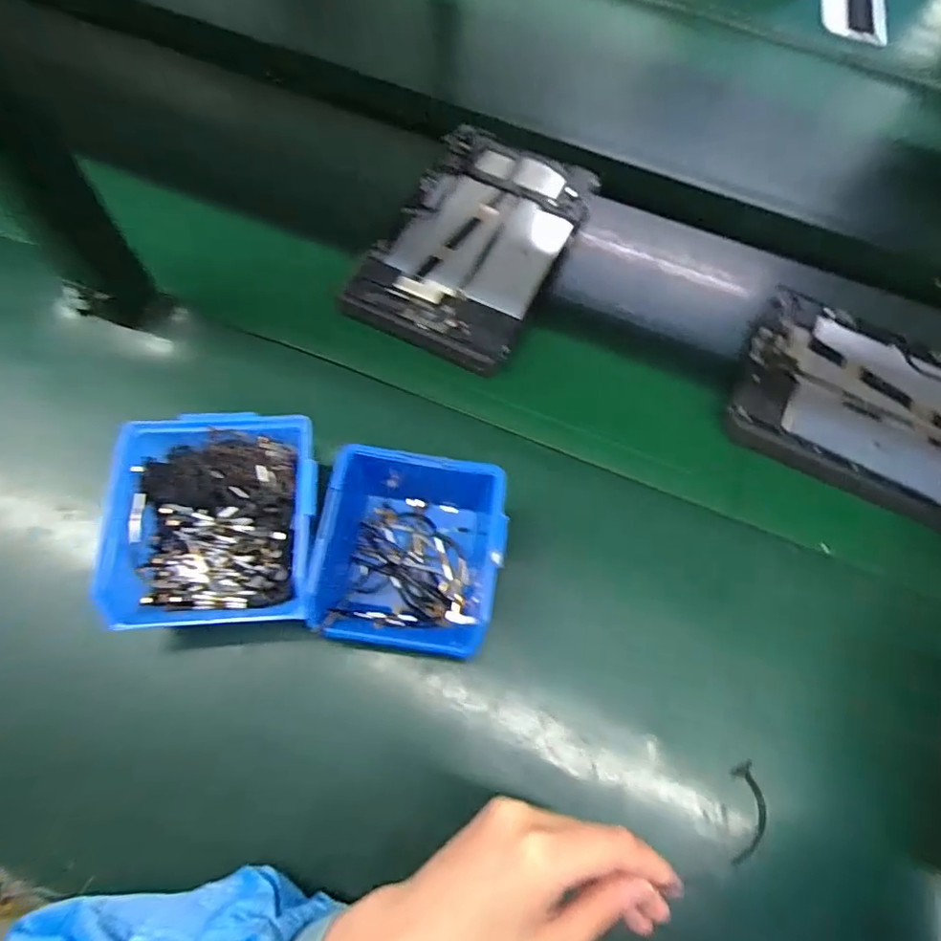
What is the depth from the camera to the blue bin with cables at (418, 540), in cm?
40.3
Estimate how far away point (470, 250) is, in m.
0.535
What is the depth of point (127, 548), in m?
0.370
